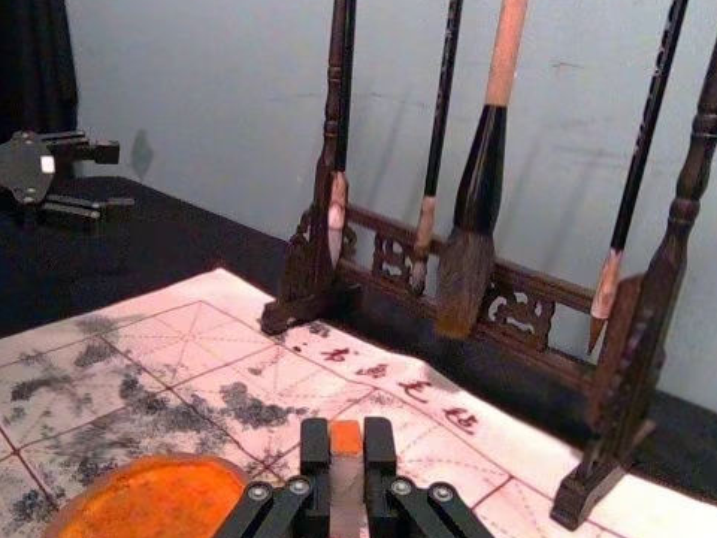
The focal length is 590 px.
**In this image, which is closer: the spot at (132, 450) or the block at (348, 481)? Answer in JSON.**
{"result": "block at (348, 481)"}

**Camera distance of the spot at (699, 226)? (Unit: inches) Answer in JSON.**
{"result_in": 15.9}

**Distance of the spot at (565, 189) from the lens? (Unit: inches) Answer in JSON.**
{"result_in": 18.0}

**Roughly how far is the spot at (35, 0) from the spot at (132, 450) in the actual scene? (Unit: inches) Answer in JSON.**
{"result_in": 32.7}

